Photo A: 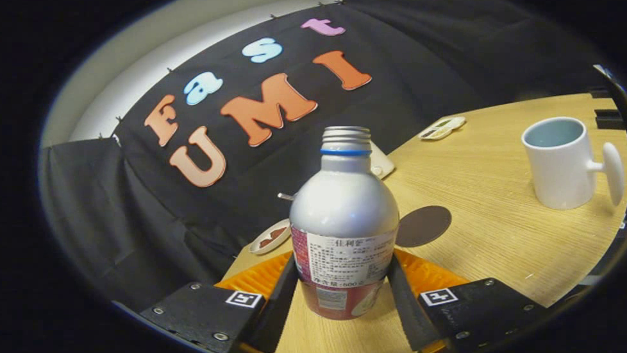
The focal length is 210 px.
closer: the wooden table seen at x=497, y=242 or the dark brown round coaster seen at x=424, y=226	the wooden table
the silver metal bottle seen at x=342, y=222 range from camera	10 cm
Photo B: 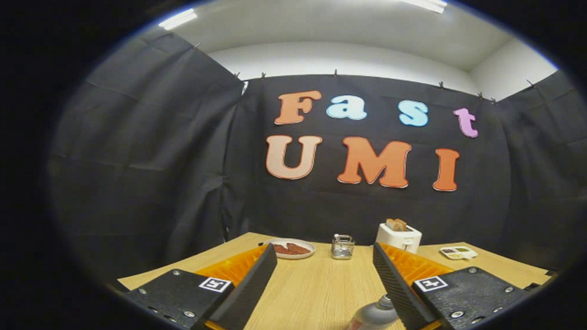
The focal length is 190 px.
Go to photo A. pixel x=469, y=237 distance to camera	17 cm
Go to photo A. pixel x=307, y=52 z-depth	83 cm
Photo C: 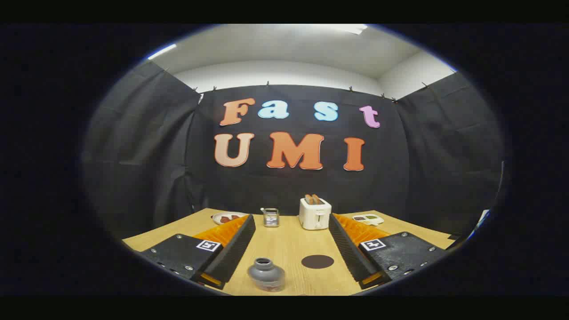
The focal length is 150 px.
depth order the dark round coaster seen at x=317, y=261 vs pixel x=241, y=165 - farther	pixel x=241, y=165
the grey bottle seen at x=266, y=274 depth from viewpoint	26 cm
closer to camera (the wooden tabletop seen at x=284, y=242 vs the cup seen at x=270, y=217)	the wooden tabletop
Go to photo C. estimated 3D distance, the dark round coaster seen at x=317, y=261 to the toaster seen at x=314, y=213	28 cm
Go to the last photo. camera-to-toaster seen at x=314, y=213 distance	63 cm
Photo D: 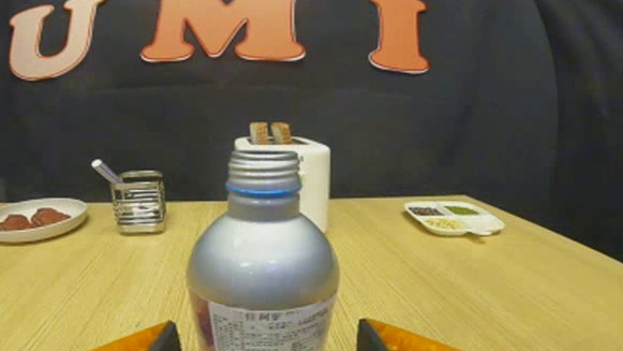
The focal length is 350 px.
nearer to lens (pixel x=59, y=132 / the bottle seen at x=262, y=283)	the bottle seen at x=262, y=283
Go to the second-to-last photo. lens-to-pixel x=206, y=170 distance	100 cm
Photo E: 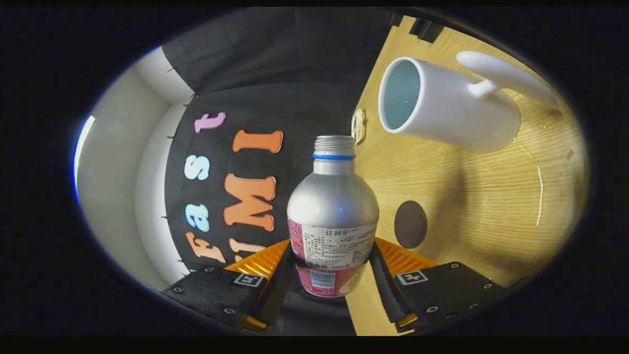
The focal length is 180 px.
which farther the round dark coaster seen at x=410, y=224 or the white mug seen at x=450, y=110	the round dark coaster
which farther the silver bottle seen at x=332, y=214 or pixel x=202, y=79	pixel x=202, y=79
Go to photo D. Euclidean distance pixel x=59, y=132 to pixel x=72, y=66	20 cm
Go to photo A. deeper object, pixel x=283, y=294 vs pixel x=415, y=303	pixel x=283, y=294
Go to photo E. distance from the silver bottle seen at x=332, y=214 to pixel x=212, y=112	121 cm
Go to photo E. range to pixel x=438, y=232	16 cm
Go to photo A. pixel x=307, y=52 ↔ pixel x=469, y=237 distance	102 cm
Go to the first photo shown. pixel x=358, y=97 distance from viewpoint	86 cm
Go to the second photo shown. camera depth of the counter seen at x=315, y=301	34 cm
